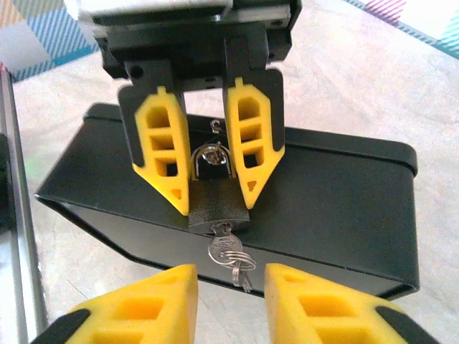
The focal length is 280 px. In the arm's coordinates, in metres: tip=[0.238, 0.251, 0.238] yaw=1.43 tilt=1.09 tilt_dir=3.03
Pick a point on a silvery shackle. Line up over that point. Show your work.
Silvery shackle: at (194, 159)
Going straight down, the gripper lands at: (244, 342)
Gap right in the picture: about -0.022 m
Gap up in the picture: about 0.079 m
Picture right, in the arm's axes = (cos(yaw), sin(yaw)) = (cos(1.43), sin(1.43)) = (0.140, 0.990)
Picture up, in the arm's axes = (-sin(yaw), cos(yaw)) = (-0.990, 0.140)
Move = gap right * picture right + gap up * picture up = -0.022 * (0.140, 0.990) + 0.079 * (-0.990, 0.140) = (-0.081, -0.011) m
Goal = tip + move = (0.238, 0.251) + (-0.081, -0.011) = (0.157, 0.240) m
Distance to move = sqrt((-0.081)^2 + (-0.011)^2) = 0.082 m
Lined up to begin with (within 0.02 m)? 0.082 >= 0.02, so no
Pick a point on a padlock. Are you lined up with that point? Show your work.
Padlock: at (219, 205)
Going straight down, the gripper lands at: (244, 342)
Gap right in the picture: about -0.008 m
Gap up in the picture: about 0.046 m
Picture right, in the arm's axes = (cos(yaw), sin(yaw)) = (cos(1.43), sin(1.43)) = (0.140, 0.990)
Picture up, in the arm's axes = (-sin(yaw), cos(yaw)) = (-0.990, 0.140)
Move = gap right * picture right + gap up * picture up = -0.008 * (0.140, 0.990) + 0.046 * (-0.990, 0.140) = (-0.047, -0.001) m
Goal = tip + move = (0.238, 0.251) + (-0.047, -0.001) = (0.191, 0.250) m
Distance to move = sqrt((-0.047)^2 + (-0.001)^2) = 0.047 m
Lined up (within 0.02 m)? 0.047 >= 0.02, so no
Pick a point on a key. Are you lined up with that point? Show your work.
Key: at (226, 246)
Going straight down, the gripper lands at: (244, 342)
Gap right in the picture: about -0.004 m
Gap up in the picture: about 0.028 m
Picture right, in the arm's axes = (cos(yaw), sin(yaw)) = (cos(1.43), sin(1.43)) = (0.140, 0.990)
Picture up, in the arm's axes = (-sin(yaw), cos(yaw)) = (-0.990, 0.140)
Move = gap right * picture right + gap up * picture up = -0.004 * (0.140, 0.990) + 0.028 * (-0.990, 0.140) = (-0.028, 0.000) m
Goal = tip + move = (0.238, 0.251) + (-0.028, 0.000) = (0.210, 0.251) m
Distance to move = sqrt((-0.028)^2 + 0.000^2) = 0.028 m
Lined up (within 0.02 m)? 0.028 >= 0.02, so no
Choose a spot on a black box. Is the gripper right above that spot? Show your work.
Black box: at (345, 193)
Going straight down, the gripper lands at: (244, 342)
Gap right in the picture: about 0.063 m
Gap up in the picture: about 0.058 m
Picture right, in the arm's axes = (cos(yaw), sin(yaw)) = (cos(1.43), sin(1.43)) = (0.140, 0.990)
Picture up, in the arm's axes = (-sin(yaw), cos(yaw)) = (-0.990, 0.140)
Move = gap right * picture right + gap up * picture up = 0.063 * (0.140, 0.990) + 0.058 * (-0.990, 0.140) = (-0.049, 0.070) m
Goal = tip + move = (0.238, 0.251) + (-0.049, 0.070) = (0.189, 0.321) m
Distance to move = sqrt((-0.049)^2 + 0.070^2) = 0.085 m
Lined up (within 0.02 m)? 0.085 >= 0.02, so no
